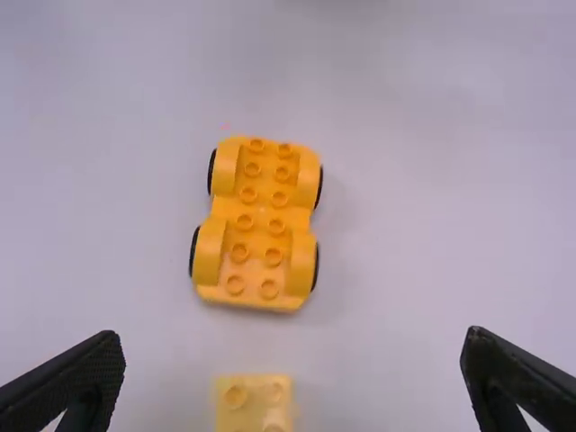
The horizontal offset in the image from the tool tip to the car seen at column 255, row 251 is 18 mm to the left.
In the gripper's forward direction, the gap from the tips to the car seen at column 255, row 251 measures 80 mm.
